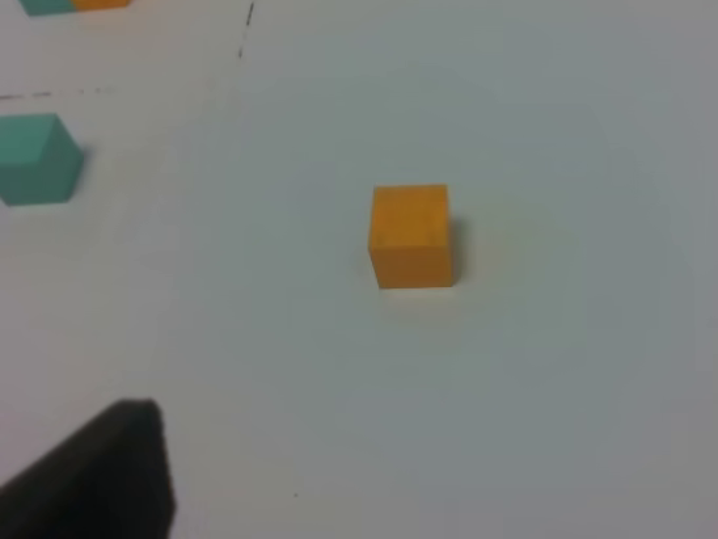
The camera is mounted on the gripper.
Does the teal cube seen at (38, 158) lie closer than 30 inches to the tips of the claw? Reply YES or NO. YES
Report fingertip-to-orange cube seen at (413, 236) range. 11.3 inches
